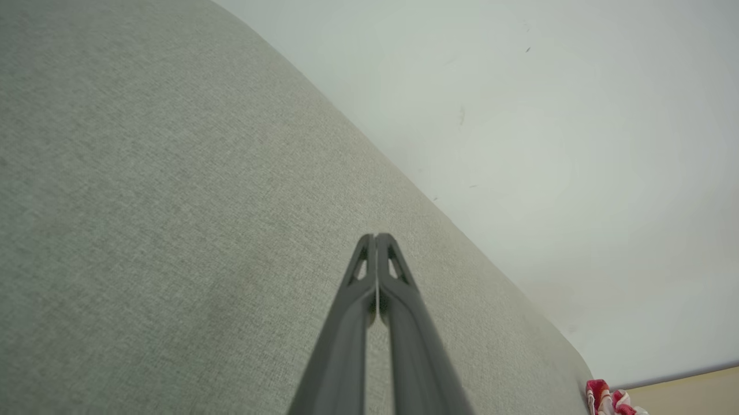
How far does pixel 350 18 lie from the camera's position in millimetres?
522

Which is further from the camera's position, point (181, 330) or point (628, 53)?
point (628, 53)

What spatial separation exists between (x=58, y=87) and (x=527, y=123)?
596 millimetres

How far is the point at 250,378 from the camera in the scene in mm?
146

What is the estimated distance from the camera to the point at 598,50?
431mm

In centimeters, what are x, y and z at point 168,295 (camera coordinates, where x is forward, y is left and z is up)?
(14.0, 9.9, -4.6)

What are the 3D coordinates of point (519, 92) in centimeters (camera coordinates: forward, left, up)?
(49.6, -26.7, 19.6)

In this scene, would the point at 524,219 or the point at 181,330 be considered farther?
the point at 524,219

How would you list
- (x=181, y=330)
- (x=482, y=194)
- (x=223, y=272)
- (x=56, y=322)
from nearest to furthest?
(x=56, y=322)
(x=181, y=330)
(x=223, y=272)
(x=482, y=194)

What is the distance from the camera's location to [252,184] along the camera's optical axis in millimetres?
212

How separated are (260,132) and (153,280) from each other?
0.147 metres

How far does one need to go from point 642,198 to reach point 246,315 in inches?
29.06

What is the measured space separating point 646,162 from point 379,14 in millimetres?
567

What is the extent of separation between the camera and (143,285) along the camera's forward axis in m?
0.135

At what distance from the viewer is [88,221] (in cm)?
13.3

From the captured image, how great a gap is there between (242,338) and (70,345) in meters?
0.071

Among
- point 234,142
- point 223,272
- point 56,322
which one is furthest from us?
point 234,142

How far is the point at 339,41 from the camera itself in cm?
53.7

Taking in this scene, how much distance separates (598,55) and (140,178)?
23.99 inches

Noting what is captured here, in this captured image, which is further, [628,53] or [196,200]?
[628,53]

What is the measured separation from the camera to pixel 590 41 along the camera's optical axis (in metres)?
0.429

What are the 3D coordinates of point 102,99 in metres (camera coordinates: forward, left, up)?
(0.171, 0.166, 0.066)

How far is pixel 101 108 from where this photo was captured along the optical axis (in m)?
0.168
